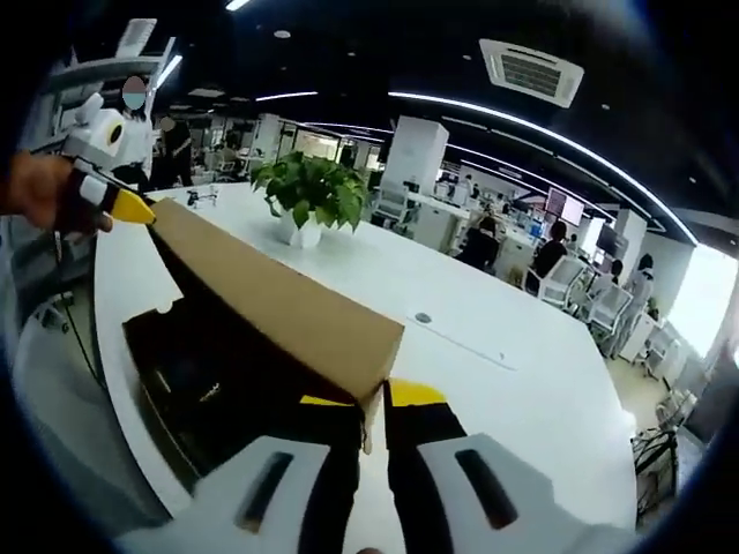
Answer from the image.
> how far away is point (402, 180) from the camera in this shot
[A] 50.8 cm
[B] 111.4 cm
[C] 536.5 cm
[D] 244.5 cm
C
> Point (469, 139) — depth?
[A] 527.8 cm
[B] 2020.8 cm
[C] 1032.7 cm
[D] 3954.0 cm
A
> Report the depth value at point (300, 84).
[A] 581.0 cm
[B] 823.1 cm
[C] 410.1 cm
C
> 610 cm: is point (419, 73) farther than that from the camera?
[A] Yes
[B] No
B
